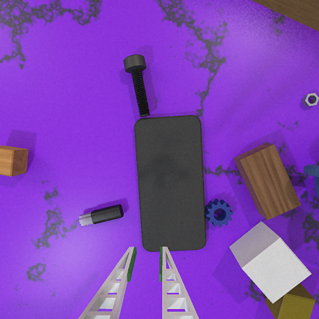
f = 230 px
The TCP reaches the cube @ (7, 160) after a tool-frame translation of 15.3 centimetres to the left, 5.0 centimetres up and 9.2 centimetres forward.
The image puts the block @ (269, 262) at a depth of 22.3 centimetres.
The off-center distance of the block @ (269, 262) from the gripper centerline is 11.1 centimetres to the right.
Seen from the wrist camera, the block @ (269, 262) sits off the gripper axis vertically, at 4.5 centimetres down.
